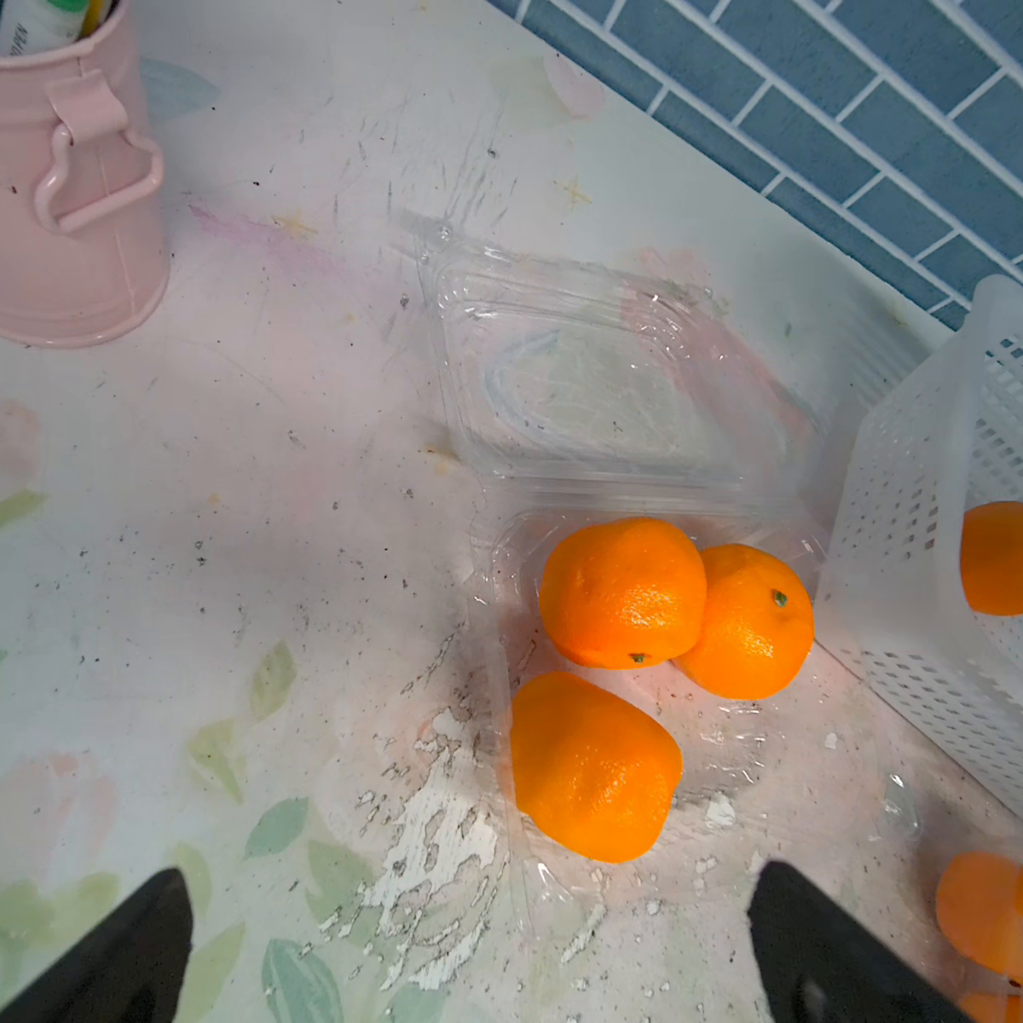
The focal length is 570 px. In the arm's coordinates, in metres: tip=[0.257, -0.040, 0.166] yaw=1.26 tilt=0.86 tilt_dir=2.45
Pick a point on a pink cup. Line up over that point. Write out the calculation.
Pink cup: at (4, 151)
Spot straight below the gripper: (315, 796)
Error right in the picture: about -0.116 m
Error up in the picture: about 0.173 m
Picture right, in the arm's axes = (cos(yaw), sin(yaw)) = (cos(1.26), sin(1.26)) = (0.306, 0.952)
Picture up, in the arm's axes = (-sin(yaw), cos(yaw)) = (-0.952, 0.306)
Move = error right * picture right + error up * picture up = -0.116 * (0.306, 0.952) + 0.173 * (-0.952, 0.306) = (-0.200, -0.057) m
Goal = tip + move = (0.257, -0.040) + (-0.200, -0.057) = (0.057, -0.097) m
Length of the move = sqrt((-0.200)^2 + (-0.057)^2) = 0.208 m
Lined up to begin with (within 0.02 m)? 0.208 >= 0.02, so no
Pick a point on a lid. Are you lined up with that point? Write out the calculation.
Lid: at (601, 385)
Spot straight below the gripper: (315, 796)
Error right in the picture: about 0.154 m
Error up in the picture: about 0.216 m
Picture right, in the arm's axes = (cos(yaw), sin(yaw)) = (cos(1.26), sin(1.26)) = (0.306, 0.952)
Picture up, in the arm's axes = (-sin(yaw), cos(yaw)) = (-0.952, 0.306)
Move = error right * picture right + error up * picture up = 0.154 * (0.306, 0.952) + 0.216 * (-0.952, 0.306) = (-0.159, 0.213) m
Goal = tip + move = (0.257, -0.040) + (-0.159, 0.213) = (0.098, 0.173) m
Length of the move = sqrt((-0.159)^2 + 0.213^2) = 0.266 m
Lined up (within 0.02 m)? 0.266 >= 0.02, so no
